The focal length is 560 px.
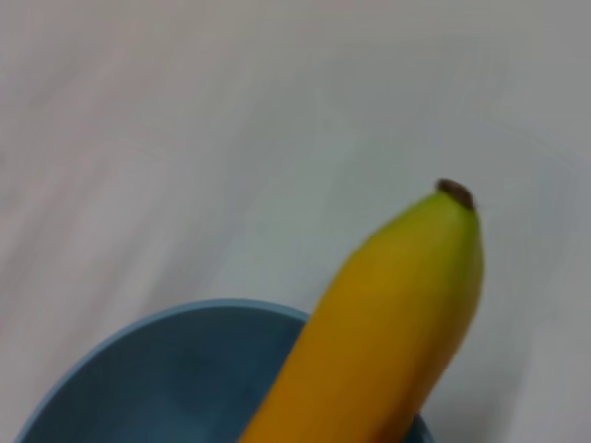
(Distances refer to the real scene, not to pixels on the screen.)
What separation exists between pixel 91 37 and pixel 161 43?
0.236 ft

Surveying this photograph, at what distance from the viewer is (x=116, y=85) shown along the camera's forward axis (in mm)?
403

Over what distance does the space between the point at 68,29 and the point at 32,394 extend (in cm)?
29.2

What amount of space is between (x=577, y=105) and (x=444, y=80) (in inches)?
2.66

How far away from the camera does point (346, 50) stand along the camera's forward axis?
0.339 metres

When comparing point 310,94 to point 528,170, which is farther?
point 310,94

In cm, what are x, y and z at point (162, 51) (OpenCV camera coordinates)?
(-10.0, -12.3, 40.2)

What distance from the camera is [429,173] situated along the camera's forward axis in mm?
283

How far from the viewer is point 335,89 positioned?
1.079 ft

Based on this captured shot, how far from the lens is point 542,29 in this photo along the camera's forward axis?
0.973 ft

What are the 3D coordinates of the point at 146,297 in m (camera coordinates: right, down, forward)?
(-0.086, 0.042, 0.311)

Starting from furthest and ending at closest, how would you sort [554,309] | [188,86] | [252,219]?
[188,86], [252,219], [554,309]

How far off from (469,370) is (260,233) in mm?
128

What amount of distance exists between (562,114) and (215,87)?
0.683ft

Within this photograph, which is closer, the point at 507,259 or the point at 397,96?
the point at 507,259

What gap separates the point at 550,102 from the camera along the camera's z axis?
27.6 cm

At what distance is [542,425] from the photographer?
8.57 inches

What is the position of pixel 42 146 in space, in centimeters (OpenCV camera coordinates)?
(-18.5, -5.5, 40.2)

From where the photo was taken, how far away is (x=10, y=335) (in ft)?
1.093

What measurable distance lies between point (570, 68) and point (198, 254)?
215mm

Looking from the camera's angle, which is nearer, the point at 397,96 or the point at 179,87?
the point at 397,96

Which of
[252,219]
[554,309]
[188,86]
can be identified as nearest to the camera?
[554,309]

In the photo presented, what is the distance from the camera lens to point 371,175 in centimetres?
29.4
